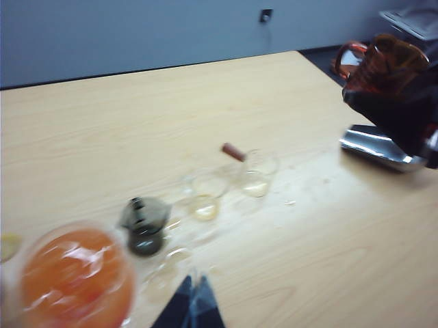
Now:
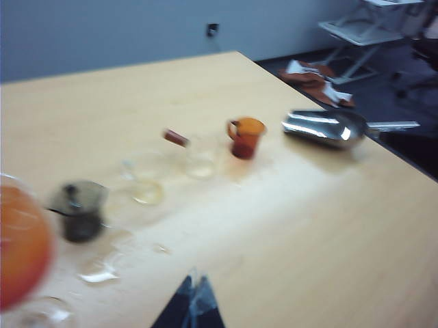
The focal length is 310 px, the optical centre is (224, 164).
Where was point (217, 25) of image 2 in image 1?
[271, 11]
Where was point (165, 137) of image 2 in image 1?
[222, 151]
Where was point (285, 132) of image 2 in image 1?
[342, 148]
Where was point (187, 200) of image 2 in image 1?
[241, 218]
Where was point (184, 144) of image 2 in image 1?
[241, 159]
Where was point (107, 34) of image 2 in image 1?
[162, 21]
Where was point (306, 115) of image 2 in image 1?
[366, 132]
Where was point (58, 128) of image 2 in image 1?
[123, 134]
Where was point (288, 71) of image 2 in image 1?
[342, 62]
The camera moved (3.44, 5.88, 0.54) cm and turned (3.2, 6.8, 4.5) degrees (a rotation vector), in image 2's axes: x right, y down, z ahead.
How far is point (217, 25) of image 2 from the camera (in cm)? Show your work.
In image 1: (271, 11)
Lens distortion: small
With the camera's turn undone = (271, 11) rotated by (-3.2, -6.8, -4.5) degrees = (222, 31)
Disparity in y = 31 - 25 = 6 px, too small to triangulate
Depth by eye: about 237.1 cm
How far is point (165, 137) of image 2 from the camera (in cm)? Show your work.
In image 1: (222, 151)
Lens distortion: small
With the camera's turn undone = (222, 151) rotated by (-3.2, -6.8, -4.5) degrees = (185, 170)
Disparity in y = 170 - 137 = 33 px
Pixels from centre = 170 - 164 = 6 px
Depth = (focal length * move down - pixels from centre * move ahead) / disparity = (310 * 5.88 - 6 * 0.54) / 33 = (1822.8 - 3.24) / 33 = 1819.56 / 33 = 55.1 cm
